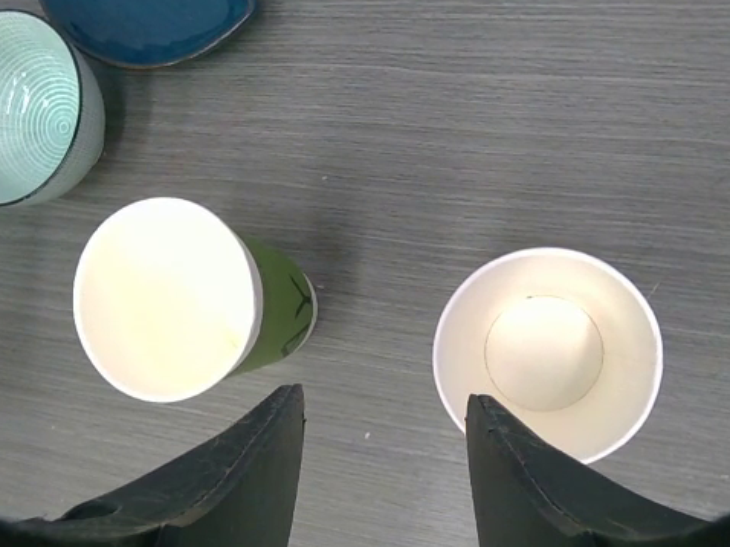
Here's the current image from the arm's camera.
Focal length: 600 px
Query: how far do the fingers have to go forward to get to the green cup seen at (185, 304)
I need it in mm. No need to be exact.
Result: 96
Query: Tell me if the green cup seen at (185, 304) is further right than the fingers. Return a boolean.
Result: false
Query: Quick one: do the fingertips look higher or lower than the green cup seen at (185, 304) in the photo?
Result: lower
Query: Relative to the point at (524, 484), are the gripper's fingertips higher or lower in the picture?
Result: higher
